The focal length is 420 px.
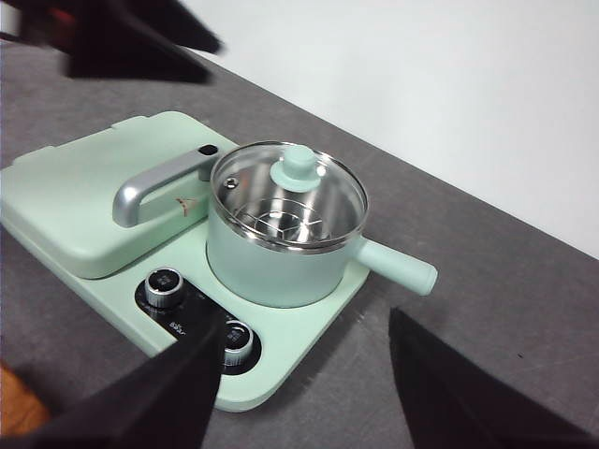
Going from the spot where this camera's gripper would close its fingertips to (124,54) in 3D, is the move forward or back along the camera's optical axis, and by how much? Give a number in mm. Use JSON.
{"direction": "forward", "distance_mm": 130}

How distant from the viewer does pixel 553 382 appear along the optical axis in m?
0.489

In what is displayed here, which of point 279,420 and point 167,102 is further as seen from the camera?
point 167,102

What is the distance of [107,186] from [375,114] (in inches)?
20.12

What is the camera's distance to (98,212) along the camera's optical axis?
1.348ft

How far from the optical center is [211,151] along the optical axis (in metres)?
0.461

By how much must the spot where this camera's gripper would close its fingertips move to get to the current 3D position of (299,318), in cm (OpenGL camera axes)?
(-0.9, -6.4, -28.9)

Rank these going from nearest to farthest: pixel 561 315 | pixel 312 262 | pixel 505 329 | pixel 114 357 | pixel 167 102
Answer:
pixel 312 262, pixel 114 357, pixel 505 329, pixel 561 315, pixel 167 102

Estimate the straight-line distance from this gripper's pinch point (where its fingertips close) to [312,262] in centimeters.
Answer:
25.2

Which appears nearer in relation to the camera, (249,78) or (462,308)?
(462,308)

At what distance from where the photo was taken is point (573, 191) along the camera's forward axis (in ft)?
2.200

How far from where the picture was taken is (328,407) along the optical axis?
0.410m

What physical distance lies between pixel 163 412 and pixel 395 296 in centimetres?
47.9

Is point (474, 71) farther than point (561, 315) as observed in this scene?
Yes

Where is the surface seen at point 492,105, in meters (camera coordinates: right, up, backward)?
(0.297, 0.189, -0.678)

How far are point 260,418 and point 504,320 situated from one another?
0.339m

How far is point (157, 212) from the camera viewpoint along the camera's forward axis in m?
0.425

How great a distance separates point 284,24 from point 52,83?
1.391 feet

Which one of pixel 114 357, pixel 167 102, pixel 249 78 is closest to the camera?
pixel 114 357

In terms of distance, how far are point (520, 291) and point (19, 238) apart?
0.616 m

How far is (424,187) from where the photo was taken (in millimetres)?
737

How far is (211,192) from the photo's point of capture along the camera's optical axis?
0.385m

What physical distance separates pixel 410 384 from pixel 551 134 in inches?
26.60

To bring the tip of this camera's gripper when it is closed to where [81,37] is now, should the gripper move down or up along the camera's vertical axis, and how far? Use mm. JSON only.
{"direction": "up", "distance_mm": 139}

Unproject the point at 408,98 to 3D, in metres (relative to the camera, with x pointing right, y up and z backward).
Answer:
(0.179, 0.219, -0.744)

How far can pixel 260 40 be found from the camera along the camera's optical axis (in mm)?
845

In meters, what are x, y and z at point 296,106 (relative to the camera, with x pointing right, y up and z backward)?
(-0.022, 0.240, -0.867)
